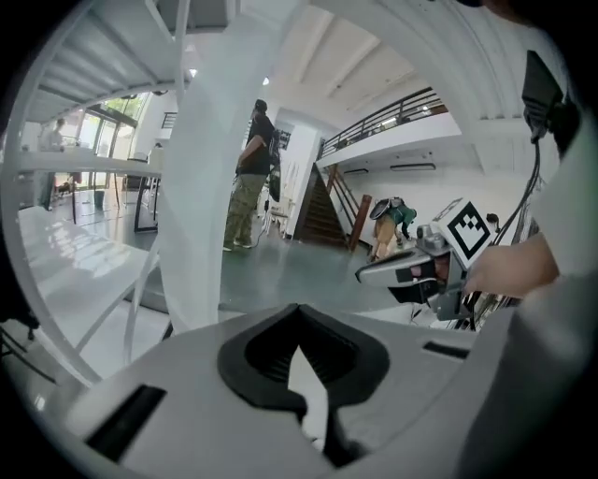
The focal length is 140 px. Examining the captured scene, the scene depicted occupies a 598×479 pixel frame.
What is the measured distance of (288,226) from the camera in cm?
269.9

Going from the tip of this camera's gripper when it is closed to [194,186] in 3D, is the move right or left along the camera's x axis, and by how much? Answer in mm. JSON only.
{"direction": "left", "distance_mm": 344}

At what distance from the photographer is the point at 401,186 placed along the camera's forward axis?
3.408 metres

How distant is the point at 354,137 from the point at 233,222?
489.8 cm

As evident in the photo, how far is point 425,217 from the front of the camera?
2708 mm

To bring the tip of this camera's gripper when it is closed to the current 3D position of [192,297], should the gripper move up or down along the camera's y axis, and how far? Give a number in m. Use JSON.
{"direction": "down", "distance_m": 0.205}

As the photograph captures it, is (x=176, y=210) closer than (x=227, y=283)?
Yes

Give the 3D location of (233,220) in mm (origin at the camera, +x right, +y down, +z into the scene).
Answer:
(-700, -172, 1430)

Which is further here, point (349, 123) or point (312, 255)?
point (349, 123)

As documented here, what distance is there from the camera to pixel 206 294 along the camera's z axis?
1.635 feet

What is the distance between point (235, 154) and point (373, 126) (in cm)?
473.3

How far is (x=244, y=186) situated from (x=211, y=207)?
1.045 metres

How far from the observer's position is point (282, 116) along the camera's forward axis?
5.523 m

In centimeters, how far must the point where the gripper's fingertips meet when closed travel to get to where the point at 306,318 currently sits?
1.7

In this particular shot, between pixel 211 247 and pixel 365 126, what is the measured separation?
523.7cm

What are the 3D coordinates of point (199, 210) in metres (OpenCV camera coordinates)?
(-0.328, -0.087, 0.408)

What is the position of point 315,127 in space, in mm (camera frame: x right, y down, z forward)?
(817, -5224, 5771)

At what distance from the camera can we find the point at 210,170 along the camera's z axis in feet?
1.253

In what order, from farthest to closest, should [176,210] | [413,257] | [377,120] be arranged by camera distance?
[377,120] > [176,210] > [413,257]

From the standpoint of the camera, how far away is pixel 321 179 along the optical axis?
537.5 cm

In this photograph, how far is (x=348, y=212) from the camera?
12.184ft

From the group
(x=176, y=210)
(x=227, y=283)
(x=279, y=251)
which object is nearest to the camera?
(x=176, y=210)

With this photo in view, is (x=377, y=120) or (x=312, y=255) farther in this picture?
(x=377, y=120)

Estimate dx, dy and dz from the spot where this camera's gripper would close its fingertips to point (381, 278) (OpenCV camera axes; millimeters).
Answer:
(105, 4, 60)

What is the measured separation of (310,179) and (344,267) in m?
1.666

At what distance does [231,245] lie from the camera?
1.547 metres

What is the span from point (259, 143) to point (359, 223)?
266.3 centimetres
